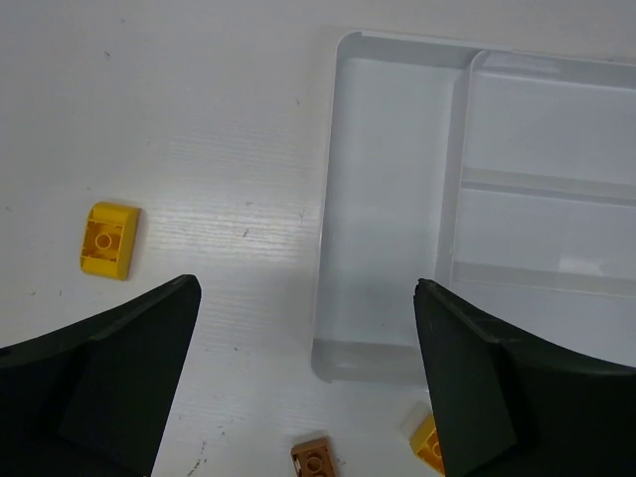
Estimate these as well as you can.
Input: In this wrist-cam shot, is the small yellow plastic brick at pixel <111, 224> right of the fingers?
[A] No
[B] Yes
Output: A
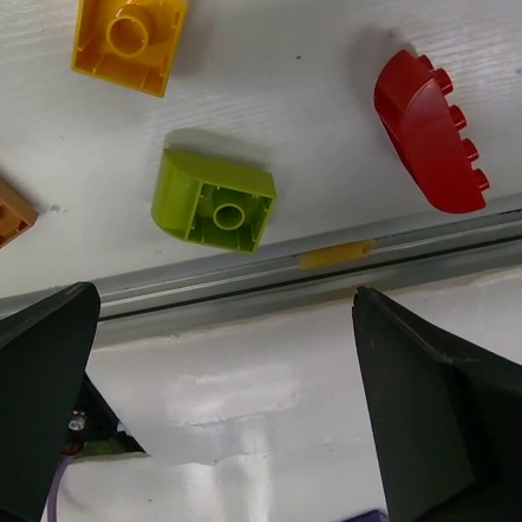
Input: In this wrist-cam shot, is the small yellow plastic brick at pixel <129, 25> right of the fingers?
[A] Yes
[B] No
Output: B
